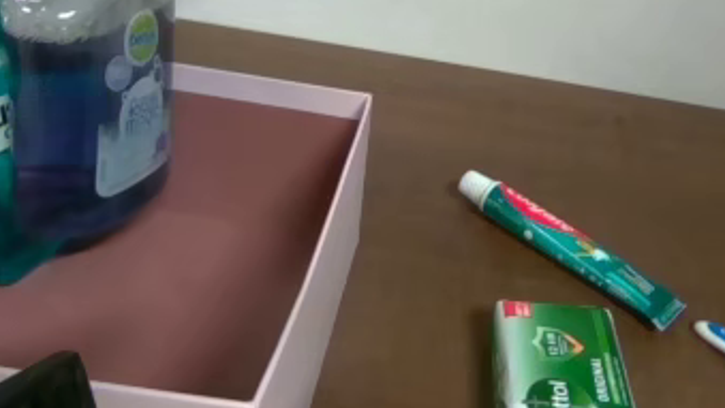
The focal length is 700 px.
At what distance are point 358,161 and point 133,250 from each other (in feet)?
0.46

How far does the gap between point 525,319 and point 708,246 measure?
0.18 m

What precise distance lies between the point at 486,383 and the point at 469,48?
0.36 m

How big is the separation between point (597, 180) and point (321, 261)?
0.28 m

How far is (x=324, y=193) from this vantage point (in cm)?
37.4

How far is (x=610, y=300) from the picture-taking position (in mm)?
370

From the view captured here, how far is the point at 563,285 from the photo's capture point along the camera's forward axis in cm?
37.9

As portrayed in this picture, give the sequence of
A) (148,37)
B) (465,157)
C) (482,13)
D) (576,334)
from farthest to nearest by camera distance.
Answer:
(482,13) > (465,157) > (576,334) > (148,37)

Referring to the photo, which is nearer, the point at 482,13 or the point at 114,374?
the point at 114,374

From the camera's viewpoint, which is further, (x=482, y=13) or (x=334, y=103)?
(x=482, y=13)

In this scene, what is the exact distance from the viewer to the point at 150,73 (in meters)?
0.29

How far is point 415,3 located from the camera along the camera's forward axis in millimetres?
592

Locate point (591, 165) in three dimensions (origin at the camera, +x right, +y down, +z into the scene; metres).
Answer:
(0.166, -0.028, 0.490)

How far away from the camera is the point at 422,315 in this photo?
353 millimetres

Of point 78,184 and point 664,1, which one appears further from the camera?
point 664,1

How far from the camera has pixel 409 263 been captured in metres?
0.38

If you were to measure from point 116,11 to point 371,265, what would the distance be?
18.4 centimetres

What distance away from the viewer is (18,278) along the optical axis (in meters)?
0.35

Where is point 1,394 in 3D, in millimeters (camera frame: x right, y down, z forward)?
(-41, 21, 85)

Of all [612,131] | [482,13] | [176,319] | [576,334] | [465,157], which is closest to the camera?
[576,334]

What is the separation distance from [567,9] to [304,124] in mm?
323

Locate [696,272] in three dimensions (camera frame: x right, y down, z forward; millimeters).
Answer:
(197, 41, 398)

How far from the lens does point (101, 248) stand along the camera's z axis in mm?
375
